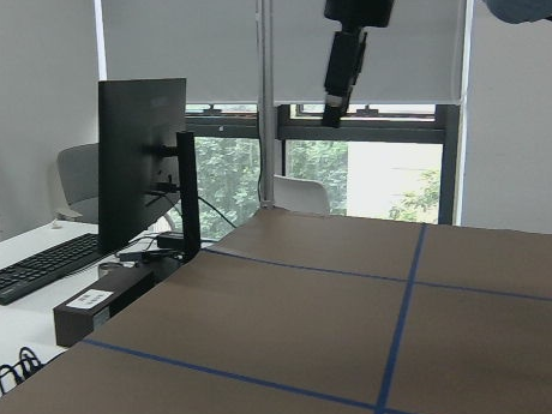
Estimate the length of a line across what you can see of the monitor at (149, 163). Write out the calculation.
Real span ≈ 30.8 cm
Endpoints: (149, 79), (149, 226)
Span in the image = 226 - 79 = 147 px
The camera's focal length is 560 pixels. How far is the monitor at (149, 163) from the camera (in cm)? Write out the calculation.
Distance = focal length · real span / span in the image = 560 · 30.8 / 147 = 117.3 cm
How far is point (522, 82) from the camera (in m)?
2.12
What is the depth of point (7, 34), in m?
2.25
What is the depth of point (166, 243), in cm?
136.1
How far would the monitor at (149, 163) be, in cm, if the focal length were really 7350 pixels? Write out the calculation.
Distance = focal length · real span / span in the image = 7350 · 30.8 / 147 = 1540.0 cm
